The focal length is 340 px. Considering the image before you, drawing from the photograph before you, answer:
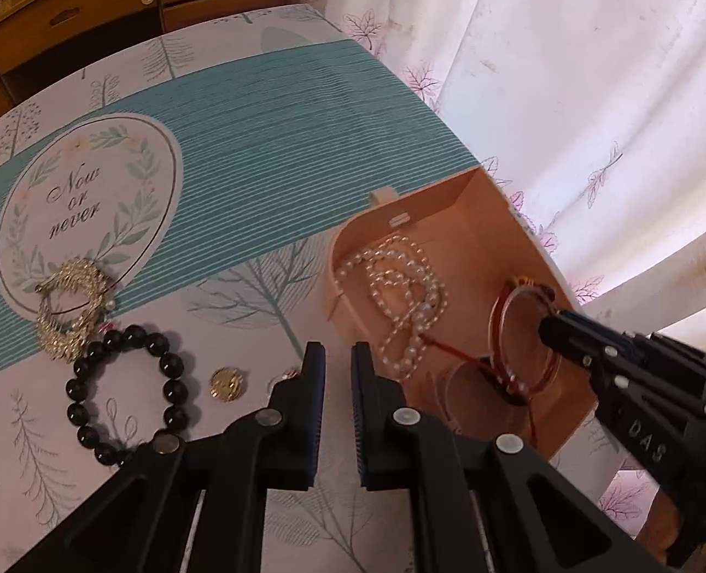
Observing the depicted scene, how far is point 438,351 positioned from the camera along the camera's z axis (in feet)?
0.68

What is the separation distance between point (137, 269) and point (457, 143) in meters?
0.29

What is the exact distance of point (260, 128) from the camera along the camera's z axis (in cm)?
25.2

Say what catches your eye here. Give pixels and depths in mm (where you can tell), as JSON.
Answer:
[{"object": "bench", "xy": [260, 146], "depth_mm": 245}, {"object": "black bead bracelet", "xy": [128, 397]}, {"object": "small gold charm", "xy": [226, 384], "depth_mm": 178}, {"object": "pearl necklace", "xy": [402, 293]}]

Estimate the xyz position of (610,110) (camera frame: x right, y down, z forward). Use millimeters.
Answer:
(273, -175, 236)

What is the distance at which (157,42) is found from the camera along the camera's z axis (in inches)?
11.19

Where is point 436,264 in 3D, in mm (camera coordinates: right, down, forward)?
(58, -15, 229)

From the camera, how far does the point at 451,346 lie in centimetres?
21.0

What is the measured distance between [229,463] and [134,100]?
1.128 ft

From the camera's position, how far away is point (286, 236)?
0.22 m

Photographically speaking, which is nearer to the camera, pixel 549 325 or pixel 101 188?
pixel 549 325

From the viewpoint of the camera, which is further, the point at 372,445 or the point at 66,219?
the point at 66,219

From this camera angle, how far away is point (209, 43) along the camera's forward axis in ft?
0.96

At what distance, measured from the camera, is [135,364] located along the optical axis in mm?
173

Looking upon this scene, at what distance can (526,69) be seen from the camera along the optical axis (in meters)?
0.27

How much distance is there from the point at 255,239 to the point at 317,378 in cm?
14.1

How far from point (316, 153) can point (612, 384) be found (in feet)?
0.81

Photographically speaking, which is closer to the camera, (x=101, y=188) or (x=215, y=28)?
(x=101, y=188)
